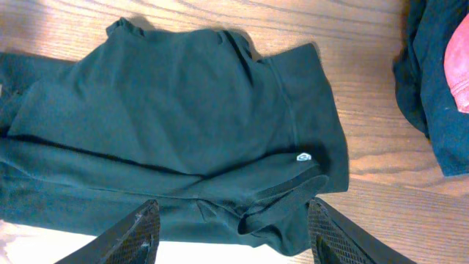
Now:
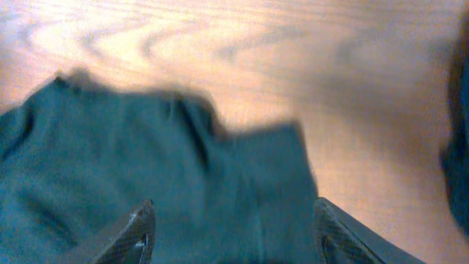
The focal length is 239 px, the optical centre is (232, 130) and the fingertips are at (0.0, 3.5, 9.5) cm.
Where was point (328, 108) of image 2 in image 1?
[330, 33]
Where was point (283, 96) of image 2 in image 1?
[298, 25]
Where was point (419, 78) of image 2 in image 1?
[383, 7]
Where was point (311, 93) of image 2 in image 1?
[316, 22]
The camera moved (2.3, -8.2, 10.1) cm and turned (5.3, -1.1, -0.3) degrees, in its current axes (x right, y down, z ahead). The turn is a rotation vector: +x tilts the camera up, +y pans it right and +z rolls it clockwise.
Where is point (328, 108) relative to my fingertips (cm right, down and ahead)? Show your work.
Match in image 1: (330, 33)
Lens distortion: small
With the camera's turn undone = (330, 33) rotated by (-5.3, 1.1, 0.3) degrees = (333, 58)
Disparity in y = 58 - 108 = -50 px
Pixels from centre = 58 - 130 = -72 px
Depth = (focal length · move down - pixels from centre · move ahead) / disparity = (239 · (-8.2) - (-72) · 10.1) / (-50) = (-1959.8 - (-727.2)) / (-50) = -1232.6 / (-50) = 24.7 cm
Right of the camera ≈ 10.0 cm
Down from the camera ≈ -2.4 cm
From the fingertips = (right, down, depth) - fingertips = (10.0, -2.4, 24.7) - (0.0, 3.5, 9.5) = (10.0, -5.9, 15.2) cm
Would closing now pinch that exact spot? no
